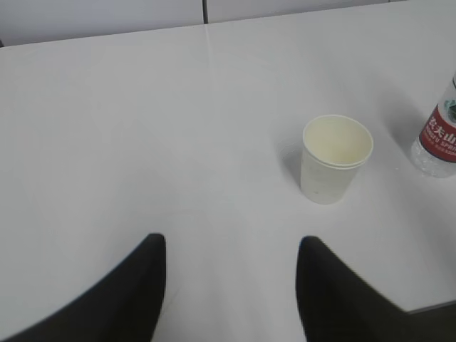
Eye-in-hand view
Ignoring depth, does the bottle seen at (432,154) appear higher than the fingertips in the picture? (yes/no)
Yes.
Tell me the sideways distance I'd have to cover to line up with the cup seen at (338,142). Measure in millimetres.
The lateral move that lines the hand up with the cup seen at (338,142) is 106 millimetres right.
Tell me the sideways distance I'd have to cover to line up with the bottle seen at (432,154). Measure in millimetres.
The lateral move that lines the hand up with the bottle seen at (432,154) is 215 millimetres right.
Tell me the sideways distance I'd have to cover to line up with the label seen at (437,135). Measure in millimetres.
The lateral move that lines the hand up with the label seen at (437,135) is 211 millimetres right.
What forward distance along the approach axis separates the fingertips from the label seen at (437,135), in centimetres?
Along where the gripper points, the separation between its tips and the label seen at (437,135) is 25.1 centimetres.
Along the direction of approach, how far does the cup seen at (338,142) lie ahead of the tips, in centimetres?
The remaining forward travel before the fingers are even with the cup seen at (338,142) is 23.9 centimetres.
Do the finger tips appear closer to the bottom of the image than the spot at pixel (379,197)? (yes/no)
Yes.
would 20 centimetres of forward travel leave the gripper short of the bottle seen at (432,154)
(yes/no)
yes
